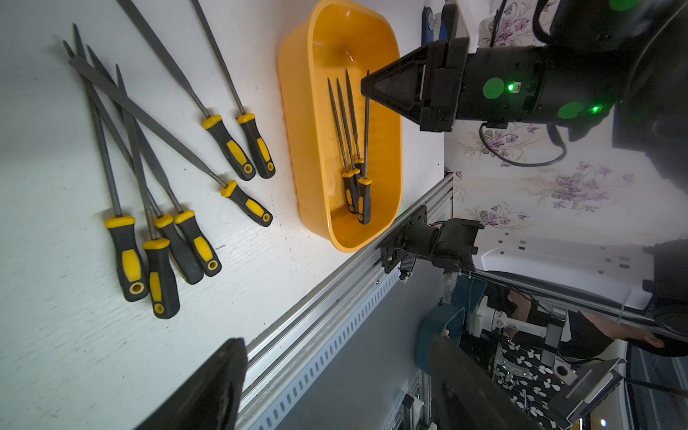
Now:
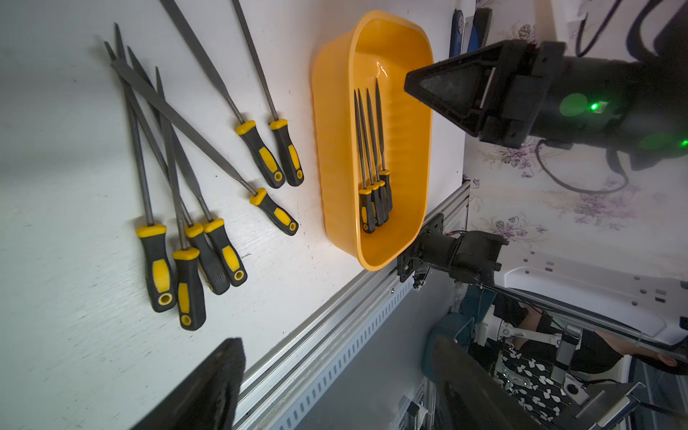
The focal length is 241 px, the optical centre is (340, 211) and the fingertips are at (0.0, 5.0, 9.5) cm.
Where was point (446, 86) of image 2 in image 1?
[394, 85]
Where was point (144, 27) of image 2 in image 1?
[104, 27]
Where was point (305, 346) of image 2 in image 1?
[289, 337]
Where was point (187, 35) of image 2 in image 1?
[148, 35]
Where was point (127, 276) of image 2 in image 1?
[98, 267]
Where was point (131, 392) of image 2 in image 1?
[107, 382]
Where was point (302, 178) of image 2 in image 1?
[274, 171]
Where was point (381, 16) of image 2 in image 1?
[336, 3]
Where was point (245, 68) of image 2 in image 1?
[209, 65]
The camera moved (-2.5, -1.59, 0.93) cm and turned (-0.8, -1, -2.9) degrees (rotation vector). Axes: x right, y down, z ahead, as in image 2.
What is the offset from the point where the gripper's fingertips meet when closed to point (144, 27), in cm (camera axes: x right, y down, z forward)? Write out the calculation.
Match in image 1: (104, 27)
Lens distortion: small
Corrected for the turn = (104, 27) rotated by (0.8, 1, 2.9) degrees = (119, 13)
Disparity in x = 119 - 144 = -25 px
Pixels from centre = 119 - 340 = -221 px
Depth = (focal length · move right - pixels from centre · move ahead) / disparity = (241 · (-2.5) - (-221) · 0.93) / (-25) = (-602.5 - (-205.53)) / (-25) = -396.97 / (-25) = 15.9 cm
Right of the camera ≈ -13.0 cm
Down from the camera ≈ -11.5 cm
From the fingertips = (right, down, depth) - fingertips = (-13.0, -11.5, 15.9) - (0.0, 5.0, 9.5) = (-13.0, -16.5, 6.4) cm
Between the fingers? no
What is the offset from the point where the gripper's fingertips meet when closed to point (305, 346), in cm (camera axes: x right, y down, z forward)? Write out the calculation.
Match in image 1: (289, 337)
Lens distortion: small
Corrected for the turn = (289, 337) rotated by (0.8, 1, 2.9) degrees = (288, 330)
Disparity in x = 288 - 305 = -17 px
Pixels from centre = 288 - 340 = -52 px
Depth = (focal length · move right - pixels from centre · move ahead) / disparity = (241 · (-2.5) - (-52) · 0.93) / (-17) = (-602.5 - (-48.36)) / (-17) = -554.14 / (-17) = 32.6 cm
Right of the camera ≈ -4.6 cm
Down from the camera ≈ 17.0 cm
From the fingertips = (right, down, depth) - fingertips = (-4.6, 17.0, 32.6) - (0.0, 5.0, 9.5) = (-4.6, 12.0, 23.1) cm
Between the fingers? no
